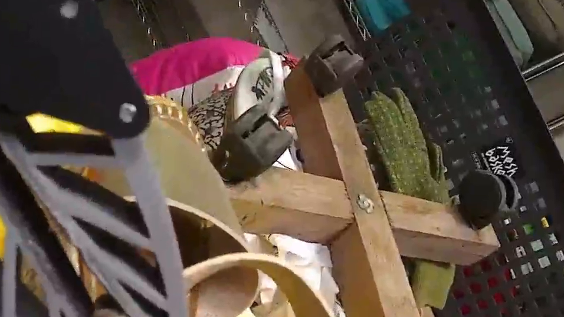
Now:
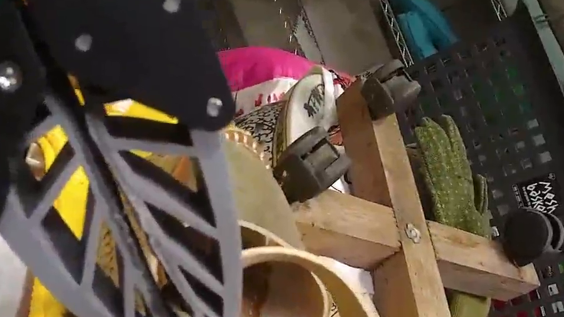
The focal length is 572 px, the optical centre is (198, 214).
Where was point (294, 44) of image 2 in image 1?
[255, 34]
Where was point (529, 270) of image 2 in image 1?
[488, 232]
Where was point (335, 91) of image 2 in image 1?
[283, 73]
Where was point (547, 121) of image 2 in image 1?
[499, 85]
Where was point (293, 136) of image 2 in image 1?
[237, 117]
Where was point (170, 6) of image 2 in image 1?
moved
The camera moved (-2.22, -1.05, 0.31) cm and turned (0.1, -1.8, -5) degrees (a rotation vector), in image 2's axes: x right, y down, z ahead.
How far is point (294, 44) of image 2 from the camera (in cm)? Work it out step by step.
In image 1: (255, 34)
Lens distortion: small
Without the rotation = (255, 34) rotated by (-0.1, 1.8, 5) degrees = (289, 41)
Parallax in x = 289 - 294 = -5 px, too small to triangulate
Depth ≈ 246.2 cm
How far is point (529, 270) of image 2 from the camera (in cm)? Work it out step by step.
In image 1: (488, 232)
Lens distortion: too large to triangulate
Depth ≈ 50.8 cm
